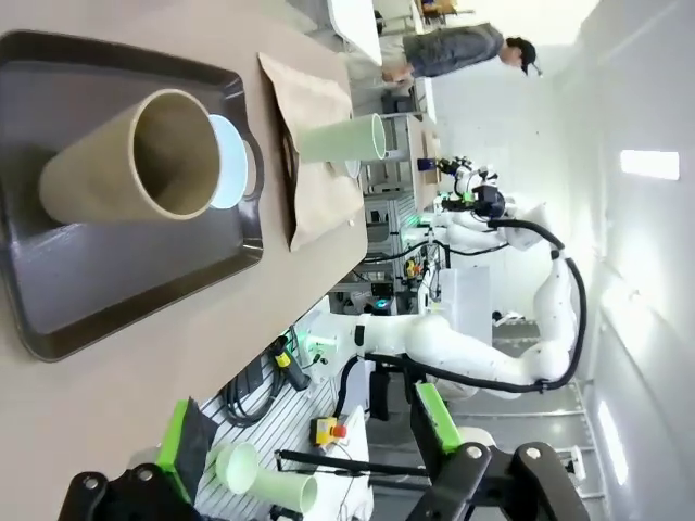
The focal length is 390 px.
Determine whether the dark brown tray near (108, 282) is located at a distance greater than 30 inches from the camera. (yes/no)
No

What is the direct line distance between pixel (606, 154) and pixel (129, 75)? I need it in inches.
154.9 inches

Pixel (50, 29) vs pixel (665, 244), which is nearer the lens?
Pixel (50, 29)

